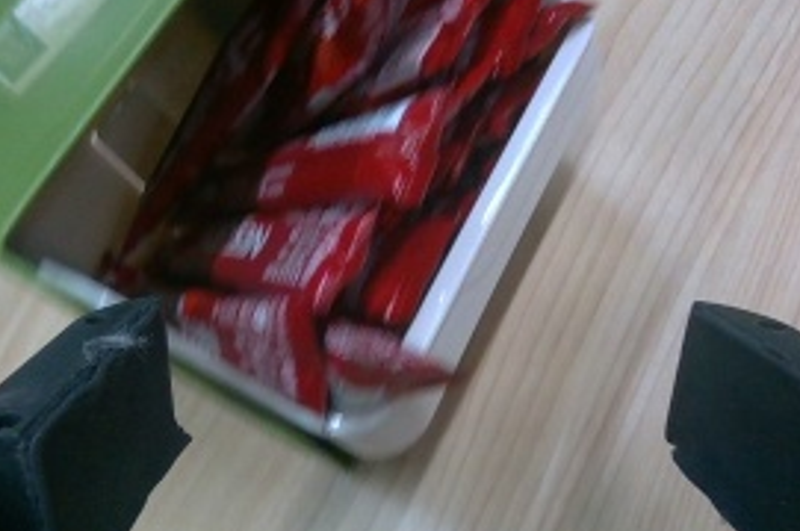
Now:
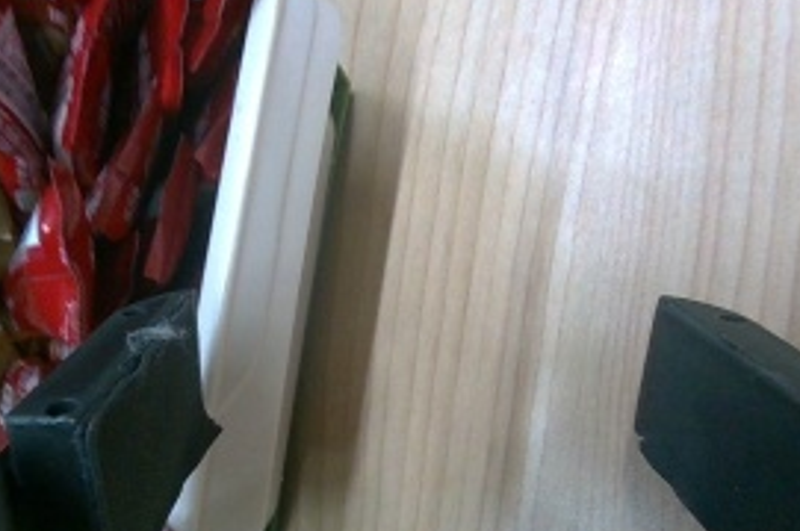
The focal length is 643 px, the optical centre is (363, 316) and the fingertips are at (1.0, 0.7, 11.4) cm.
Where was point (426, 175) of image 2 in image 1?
[582, 216]
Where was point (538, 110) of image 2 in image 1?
[691, 195]
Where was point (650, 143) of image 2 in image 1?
[775, 240]
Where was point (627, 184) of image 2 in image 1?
[750, 262]
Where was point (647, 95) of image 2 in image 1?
[780, 209]
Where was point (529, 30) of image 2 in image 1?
[697, 140]
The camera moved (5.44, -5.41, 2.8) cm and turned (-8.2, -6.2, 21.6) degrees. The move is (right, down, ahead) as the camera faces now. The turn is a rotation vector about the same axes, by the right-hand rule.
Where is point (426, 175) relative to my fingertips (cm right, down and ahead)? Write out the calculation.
In image 1: (582, 216)
Lens distortion: small
Without the rotation = (582, 216) rotated by (8.2, 6.2, -21.6) degrees = (597, 20)
Parallax in x = 597 - 426 = 171 px
Pixels from centre = 597 - 363 = 234 px
Depth = (focal length · move right - pixels from centre · move ahead) / parallax = (643 · 5.44 - 234 · 2.8) / 171 = (3497.92 - 655.2) / 171 = 2842.72 / 171 = 16.6 cm
Right of the camera = (x - centre x) · depth / focal length = (426 - 363) · 16.6 / 643 = 1.6 cm
Down from the camera = (y - centre y) · depth / focal length = (175 - 316) · 16.6 / 643 = -3.6 cm
From the fingertips = (right, down, depth) - fingertips = (1.6, -3.6, 16.6) - (1.0, 0.7, 11.4) = (0.6, -4.3, 5.2) cm
Between the fingers? no
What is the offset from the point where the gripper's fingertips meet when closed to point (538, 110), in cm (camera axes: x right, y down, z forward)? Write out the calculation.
In image 1: (691, 195)
Lens distortion: small
Without the rotation = (691, 195) rotated by (8.2, 6.2, -21.6) degrees = (708, -54)
Parallax in x = 708 - 538 = 170 px
Pixels from centre = 708 - 363 = 345 px
Depth = (focal length · move right - pixels from centre · move ahead) / parallax = (643 · 5.44 - 345 · 2.8) / 170 = (3497.92 - 966) / 170 = 2531.92 / 170 = 14.9 cm
Right of the camera = (x - centre x) · depth / focal length = (538 - 363) · 14.9 / 643 = 4.1 cm
Down from the camera = (y - centre y) · depth / focal length = (110 - 316) · 14.9 / 643 = -4.8 cm
From the fingertips = (right, down, depth) - fingertips = (4.1, -4.8, 14.9) - (1.0, 0.7, 11.4) = (3.1, -5.5, 3.5) cm
Between the fingers? no
